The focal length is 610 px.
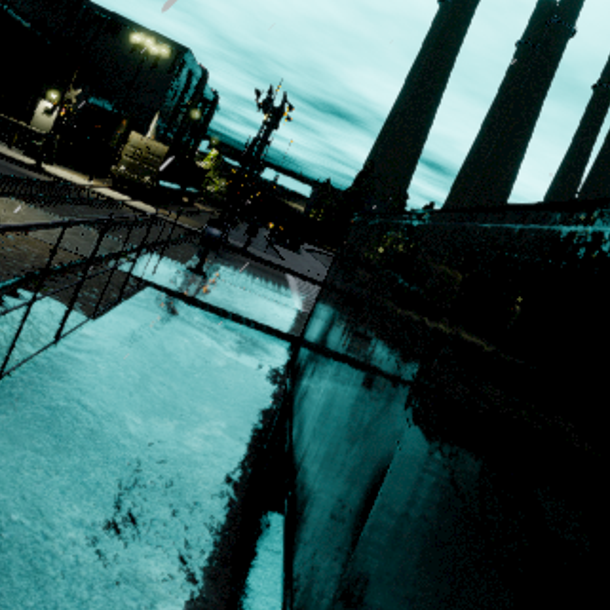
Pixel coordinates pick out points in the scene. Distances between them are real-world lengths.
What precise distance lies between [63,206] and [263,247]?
27370 mm

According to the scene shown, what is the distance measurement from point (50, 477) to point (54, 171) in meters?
35.1

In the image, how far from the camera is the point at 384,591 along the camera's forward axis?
2612mm

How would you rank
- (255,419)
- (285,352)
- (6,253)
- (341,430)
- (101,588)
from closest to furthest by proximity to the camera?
(341,430) < (101,588) < (255,419) < (6,253) < (285,352)

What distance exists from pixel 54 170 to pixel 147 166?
586 cm

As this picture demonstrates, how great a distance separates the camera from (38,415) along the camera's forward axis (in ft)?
25.5

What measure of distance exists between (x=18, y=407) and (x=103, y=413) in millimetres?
1174

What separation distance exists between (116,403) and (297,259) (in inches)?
1642

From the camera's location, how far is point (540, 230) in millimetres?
2332

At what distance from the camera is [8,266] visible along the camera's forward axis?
1305 cm

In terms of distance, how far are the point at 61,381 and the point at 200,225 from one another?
3470cm

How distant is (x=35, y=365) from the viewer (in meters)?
9.14

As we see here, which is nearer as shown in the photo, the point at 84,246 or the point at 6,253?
the point at 6,253

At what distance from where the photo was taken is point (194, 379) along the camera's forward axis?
12.2 m

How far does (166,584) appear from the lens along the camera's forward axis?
242 inches

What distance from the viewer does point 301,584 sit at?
4.05m

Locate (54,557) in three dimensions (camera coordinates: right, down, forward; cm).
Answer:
(-206, 212, 586)

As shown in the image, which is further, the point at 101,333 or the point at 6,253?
the point at 6,253

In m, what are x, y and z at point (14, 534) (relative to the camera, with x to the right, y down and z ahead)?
(-2.35, 1.88, 5.78)

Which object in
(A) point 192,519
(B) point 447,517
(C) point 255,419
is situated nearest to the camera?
(B) point 447,517

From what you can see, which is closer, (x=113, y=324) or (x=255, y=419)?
(x=255, y=419)

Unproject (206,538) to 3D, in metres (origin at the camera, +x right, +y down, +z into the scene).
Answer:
(-0.99, 2.48, 7.10)

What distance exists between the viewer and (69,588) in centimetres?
568
